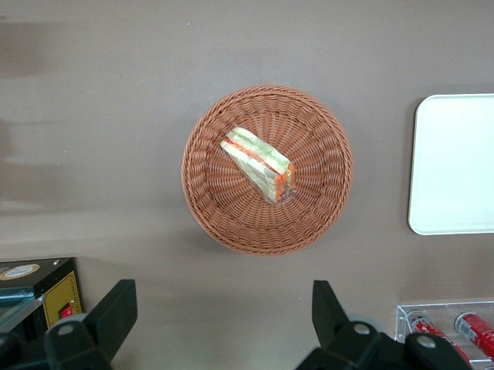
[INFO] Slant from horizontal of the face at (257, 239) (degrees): 62°
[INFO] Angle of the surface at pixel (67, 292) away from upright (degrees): 4°
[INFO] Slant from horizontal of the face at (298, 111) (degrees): 58°
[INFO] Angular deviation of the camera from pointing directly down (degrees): 10°
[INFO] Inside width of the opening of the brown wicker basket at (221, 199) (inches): 11 inches
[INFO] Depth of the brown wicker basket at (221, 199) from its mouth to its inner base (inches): 2 inches
